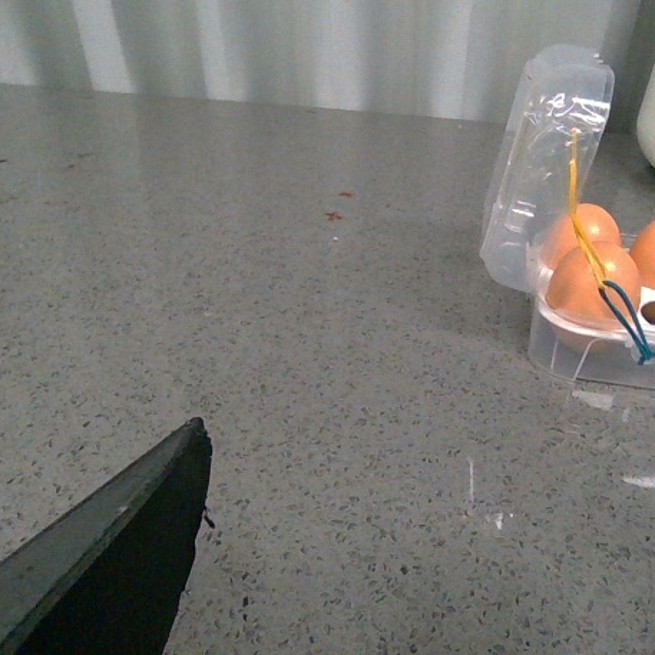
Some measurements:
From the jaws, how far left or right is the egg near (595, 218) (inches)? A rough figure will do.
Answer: 4 in right
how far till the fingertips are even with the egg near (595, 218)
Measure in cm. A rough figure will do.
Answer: 20 cm
